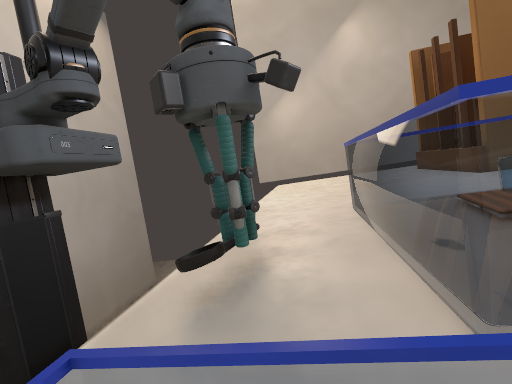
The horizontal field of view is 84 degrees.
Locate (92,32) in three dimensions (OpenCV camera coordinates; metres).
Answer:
(-0.303, -0.295, 0.522)

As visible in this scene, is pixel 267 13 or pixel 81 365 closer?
pixel 81 365

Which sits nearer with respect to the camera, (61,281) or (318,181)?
(61,281)

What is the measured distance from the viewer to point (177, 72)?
0.28 m

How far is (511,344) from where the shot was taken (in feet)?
0.24

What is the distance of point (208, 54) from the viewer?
27.4 cm

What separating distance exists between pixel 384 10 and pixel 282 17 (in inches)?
28.71

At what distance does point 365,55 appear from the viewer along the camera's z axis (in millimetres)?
2070

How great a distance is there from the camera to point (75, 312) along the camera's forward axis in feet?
2.64

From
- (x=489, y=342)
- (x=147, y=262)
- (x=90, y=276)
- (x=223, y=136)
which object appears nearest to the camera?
(x=489, y=342)

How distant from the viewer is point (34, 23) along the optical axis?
79.2 cm

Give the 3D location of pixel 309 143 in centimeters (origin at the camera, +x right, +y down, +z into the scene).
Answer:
(41.9, -38.0, 220.7)

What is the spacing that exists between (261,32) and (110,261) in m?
2.09

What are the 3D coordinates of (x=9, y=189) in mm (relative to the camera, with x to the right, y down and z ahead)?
(-592, -6, 677)

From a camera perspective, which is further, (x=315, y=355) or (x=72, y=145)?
(x=72, y=145)

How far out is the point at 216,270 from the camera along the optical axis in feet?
1.15

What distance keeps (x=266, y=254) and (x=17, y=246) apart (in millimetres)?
654

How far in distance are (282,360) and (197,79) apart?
0.26m

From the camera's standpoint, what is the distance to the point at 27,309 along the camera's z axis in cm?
67.6

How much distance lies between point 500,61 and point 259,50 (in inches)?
67.35

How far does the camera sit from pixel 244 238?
315 mm

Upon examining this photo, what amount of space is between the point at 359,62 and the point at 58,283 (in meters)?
2.21

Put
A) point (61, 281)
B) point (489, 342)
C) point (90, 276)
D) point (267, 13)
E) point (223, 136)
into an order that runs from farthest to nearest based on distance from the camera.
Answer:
point (267, 13) > point (90, 276) > point (61, 281) > point (223, 136) > point (489, 342)
